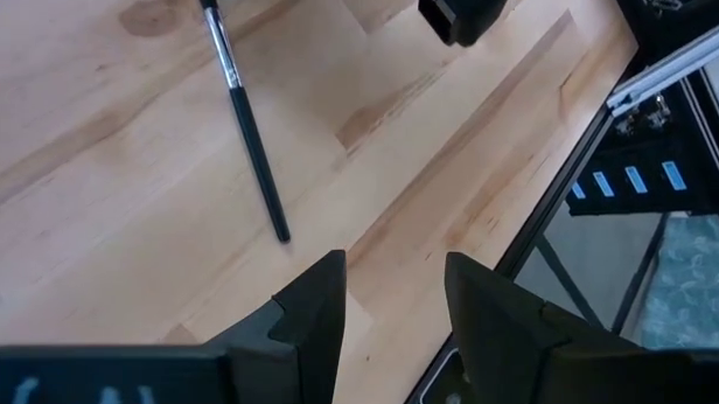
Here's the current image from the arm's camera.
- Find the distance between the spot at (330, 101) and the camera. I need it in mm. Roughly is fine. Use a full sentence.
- The camera's distance to the spot at (330, 101) comes out to 222 mm.
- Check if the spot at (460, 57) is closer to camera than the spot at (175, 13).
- No
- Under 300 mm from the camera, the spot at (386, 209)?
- Yes
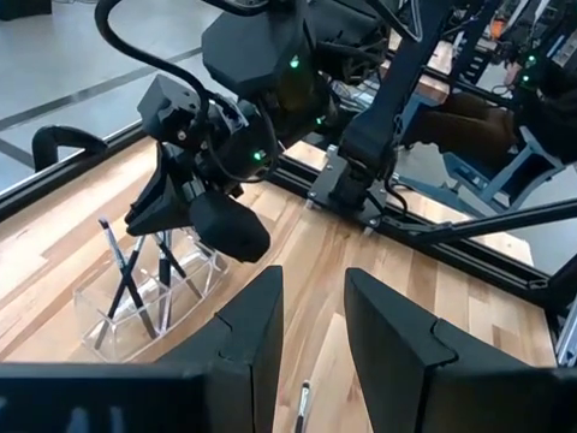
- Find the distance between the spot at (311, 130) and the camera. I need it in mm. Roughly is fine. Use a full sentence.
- The camera's distance to the spot at (311, 130) comes out to 328 mm.
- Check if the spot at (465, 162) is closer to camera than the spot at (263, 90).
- No
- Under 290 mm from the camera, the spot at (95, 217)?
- No
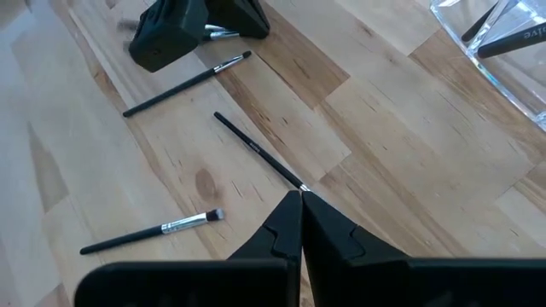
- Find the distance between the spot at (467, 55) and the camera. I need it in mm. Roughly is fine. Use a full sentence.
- The camera's distance to the spot at (467, 55) comes out to 214 mm.
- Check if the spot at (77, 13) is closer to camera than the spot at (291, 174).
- No
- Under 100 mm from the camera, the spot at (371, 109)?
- No
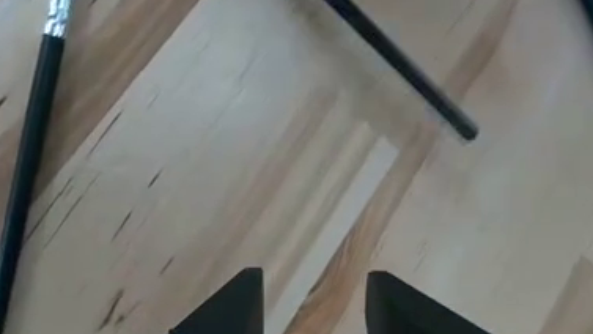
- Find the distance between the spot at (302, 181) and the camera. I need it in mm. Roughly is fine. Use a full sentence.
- The camera's distance to the spot at (302, 181) comes out to 176 mm.
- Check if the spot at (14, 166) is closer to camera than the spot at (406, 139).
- Yes
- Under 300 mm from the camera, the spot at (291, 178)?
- Yes
